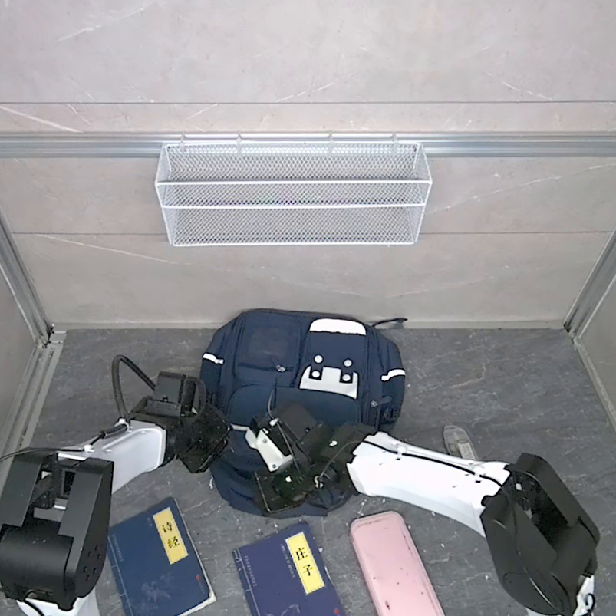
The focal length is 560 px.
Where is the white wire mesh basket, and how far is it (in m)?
(298, 200), 0.901 m
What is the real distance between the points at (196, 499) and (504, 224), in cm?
77.4
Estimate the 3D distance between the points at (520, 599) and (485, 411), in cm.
58.8
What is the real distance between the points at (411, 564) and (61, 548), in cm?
55.9
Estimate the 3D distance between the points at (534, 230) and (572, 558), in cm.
75.4
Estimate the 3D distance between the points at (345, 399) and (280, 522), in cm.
26.4
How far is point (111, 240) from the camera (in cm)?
109.5
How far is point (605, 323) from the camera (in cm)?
119.5
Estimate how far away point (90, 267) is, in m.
1.153
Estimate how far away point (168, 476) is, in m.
1.000
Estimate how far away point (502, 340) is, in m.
1.218
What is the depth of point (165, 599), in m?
0.851
